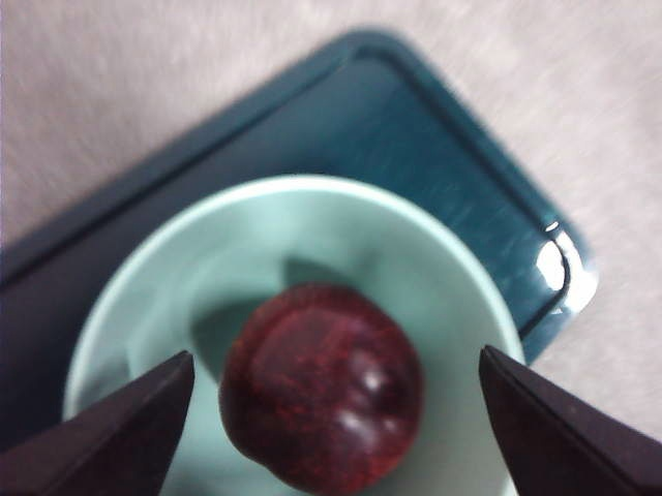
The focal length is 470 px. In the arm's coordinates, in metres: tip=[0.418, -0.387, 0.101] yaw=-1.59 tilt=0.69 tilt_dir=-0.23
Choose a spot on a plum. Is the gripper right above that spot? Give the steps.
Plum: pixel (323, 388)
Spot straight below the gripper: (337, 363)
Gap right in the picture ≈ -0.004 m
Gap up in the picture ≈ -0.007 m
Picture right, in the arm's axes = (cos(yaw), sin(yaw)) = (cos(-1.59), sin(-1.59)) = (-0.019, -1.000)
Picture up, in the arm's axes = (-sin(yaw), cos(yaw)) = (1.000, -0.019)
Move = gap right × picture right + gap up × picture up = -0.004 × (-0.019, -1.000) + (-0.007) × (1.000, -0.019) = (-0.007, 0.004) m
Target = tip + move = (0.418, -0.387) + (-0.007, 0.004) = (0.411, -0.383) m
Length of the move = √((-0.007)² + 0.004²) = 0.008 m
Lined up (within 0.02 m)? 0.008 < 0.02, so yes
